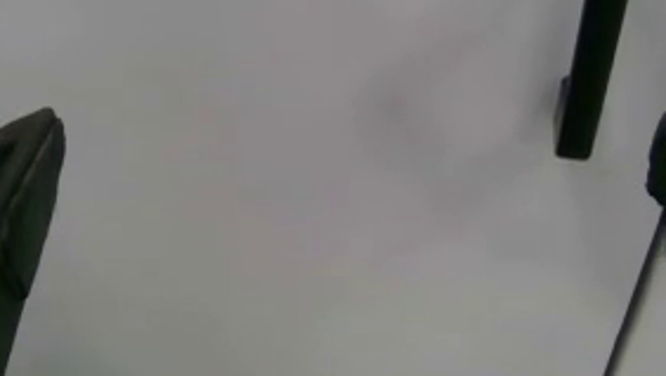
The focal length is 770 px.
Question: Is it the spot at (86, 372) or the spot at (119, 20) that's closer to the camera?
Answer: The spot at (119, 20)

Question: Find the depth of the spot at (414, 39). In inches, please.
Answer: 10.4in

Question: Checking: how far is the spot at (419, 55) from my camera right now? In inches, please.
Answer: 10.6in

Question: Estimate, in the real 3D scene, the distance from the spot at (209, 112) to the spot at (414, 39). In inches, please.
Answer: 3.6in

Question: What depth does the camera see the spot at (301, 270) at? In inches, please.
Answer: 14.0in

Question: Please report the distance between the lens and the spot at (209, 112). In inches, please.
Answer: 12.1in

Question: What distance is there between the spot at (119, 20) and the spot at (86, 372)? In inches, please.
Answer: 9.9in

Question: Could you estimate how far the spot at (556, 249) is from the camera? In inches, please.
Answer: 12.1in

